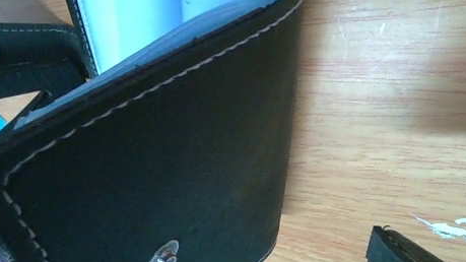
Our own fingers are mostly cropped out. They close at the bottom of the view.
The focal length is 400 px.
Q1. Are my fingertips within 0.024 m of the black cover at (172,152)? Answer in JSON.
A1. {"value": false}

